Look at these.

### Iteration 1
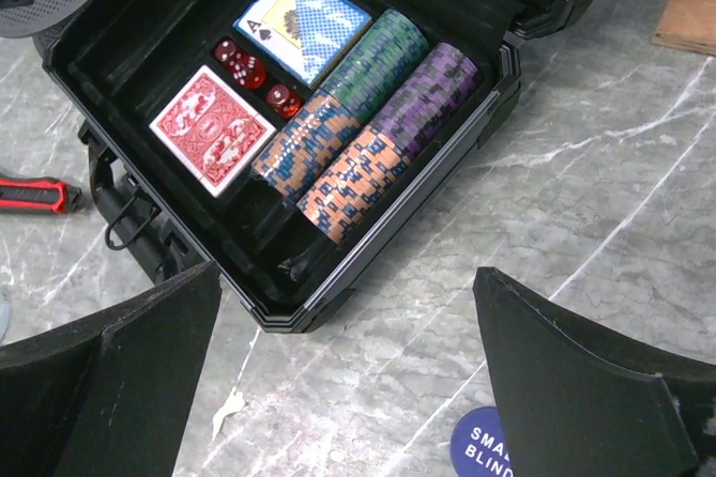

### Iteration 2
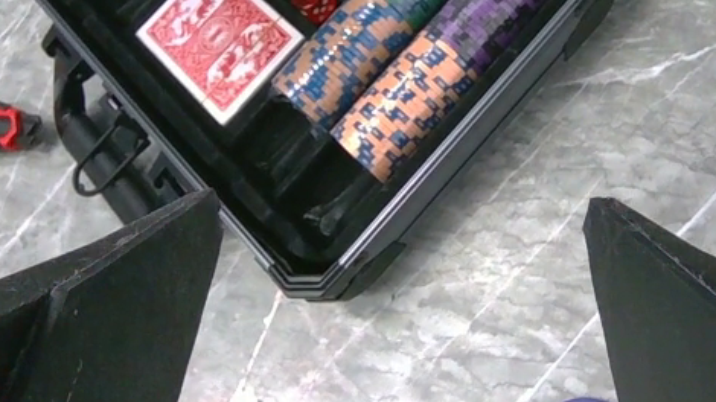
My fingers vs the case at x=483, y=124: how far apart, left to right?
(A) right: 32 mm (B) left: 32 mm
(A) right: 32 mm
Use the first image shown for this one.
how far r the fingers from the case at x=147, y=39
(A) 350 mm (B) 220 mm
(A) 350 mm
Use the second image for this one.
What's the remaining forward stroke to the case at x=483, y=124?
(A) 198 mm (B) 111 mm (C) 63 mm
(B) 111 mm
